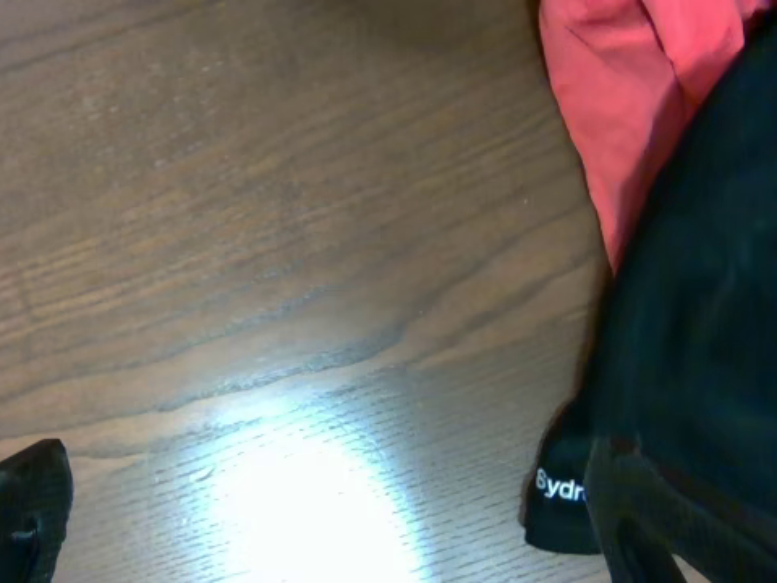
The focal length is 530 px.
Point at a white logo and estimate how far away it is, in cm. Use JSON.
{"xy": [567, 488], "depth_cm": 25.2}
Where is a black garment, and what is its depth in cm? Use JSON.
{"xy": [701, 387], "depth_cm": 24.0}
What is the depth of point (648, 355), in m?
0.240
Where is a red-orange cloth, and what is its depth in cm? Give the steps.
Location: (640, 54)
Edge pixels: (543, 43), (682, 128)
Size in pixels = sqrt((682 - 543)^2 + (128 - 43)^2) = 163 px
True size ≈ 7.3 cm
Depth = focal length * true size / size in pixels = 530 * 7.3 / 163 = 23.7 cm
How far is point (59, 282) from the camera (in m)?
0.254
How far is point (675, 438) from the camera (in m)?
0.246
